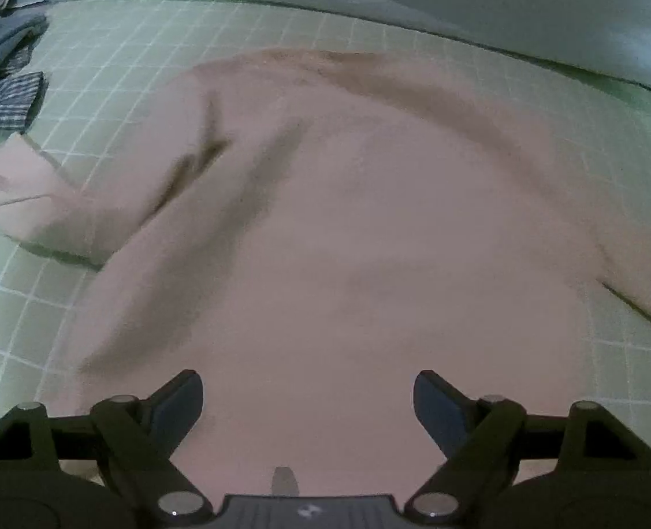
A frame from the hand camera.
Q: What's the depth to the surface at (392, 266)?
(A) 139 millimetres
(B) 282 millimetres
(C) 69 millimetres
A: (B) 282 millimetres
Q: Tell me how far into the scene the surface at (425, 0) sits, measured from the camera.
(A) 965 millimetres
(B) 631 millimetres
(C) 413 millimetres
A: (C) 413 millimetres
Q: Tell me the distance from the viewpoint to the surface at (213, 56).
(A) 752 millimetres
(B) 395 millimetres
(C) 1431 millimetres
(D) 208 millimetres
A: (B) 395 millimetres
